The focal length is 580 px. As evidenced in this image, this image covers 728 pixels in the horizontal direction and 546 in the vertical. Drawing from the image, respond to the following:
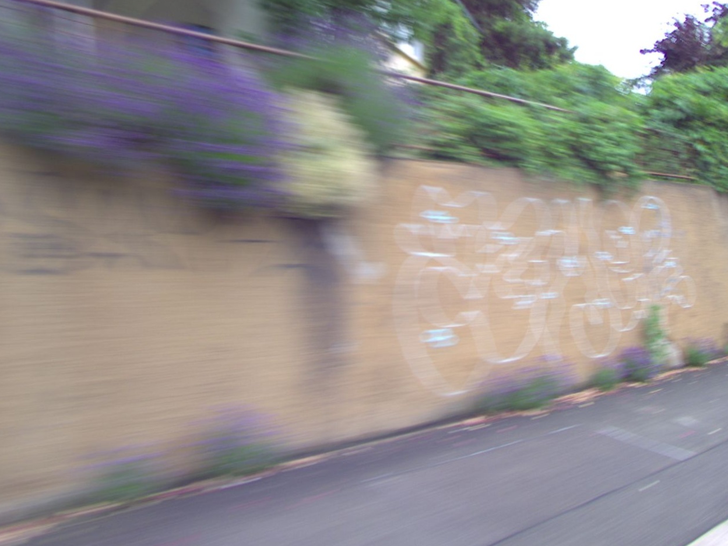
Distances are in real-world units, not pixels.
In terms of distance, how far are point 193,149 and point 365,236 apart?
144 cm

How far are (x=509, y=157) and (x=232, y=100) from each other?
299 centimetres

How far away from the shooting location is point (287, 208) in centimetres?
401

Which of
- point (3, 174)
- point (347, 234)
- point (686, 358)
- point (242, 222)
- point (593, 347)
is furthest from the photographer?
point (686, 358)

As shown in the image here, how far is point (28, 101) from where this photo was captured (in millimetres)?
2902

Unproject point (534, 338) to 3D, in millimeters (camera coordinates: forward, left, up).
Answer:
(5497, -1661, -620)

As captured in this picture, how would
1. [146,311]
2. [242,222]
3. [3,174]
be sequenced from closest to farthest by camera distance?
[3,174], [146,311], [242,222]

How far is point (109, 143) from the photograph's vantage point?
3.27m

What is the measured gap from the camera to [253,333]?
12.8 ft

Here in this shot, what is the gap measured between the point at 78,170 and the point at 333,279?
1721mm

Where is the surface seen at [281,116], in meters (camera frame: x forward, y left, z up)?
(3.73, 0.51, 0.95)

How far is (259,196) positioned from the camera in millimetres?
3646

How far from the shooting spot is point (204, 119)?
351cm

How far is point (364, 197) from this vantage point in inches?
167

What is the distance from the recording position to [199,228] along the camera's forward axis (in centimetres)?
374

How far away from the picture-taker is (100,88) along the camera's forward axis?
11.3 feet

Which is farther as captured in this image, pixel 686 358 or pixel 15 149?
pixel 686 358

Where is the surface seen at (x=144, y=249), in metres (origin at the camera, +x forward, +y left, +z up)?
(3.57, 1.28, 0.13)

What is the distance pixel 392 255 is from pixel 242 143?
1.61 m

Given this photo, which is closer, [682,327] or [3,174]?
[3,174]

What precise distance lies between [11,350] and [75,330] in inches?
11.4

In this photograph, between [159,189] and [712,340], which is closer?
[159,189]

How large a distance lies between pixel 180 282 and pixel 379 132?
66.7 inches
